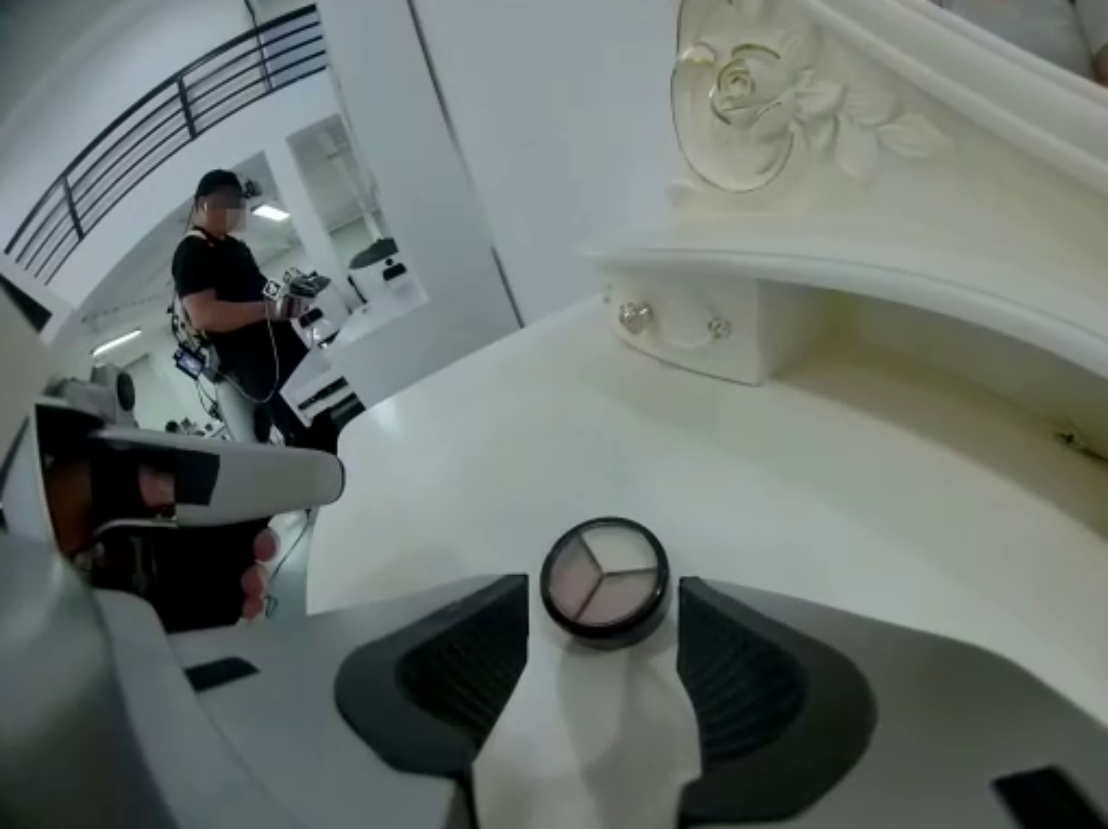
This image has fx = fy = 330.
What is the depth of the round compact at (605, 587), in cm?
12.0
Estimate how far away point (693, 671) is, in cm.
6.1
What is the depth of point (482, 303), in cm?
101.8
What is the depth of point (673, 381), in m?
0.228
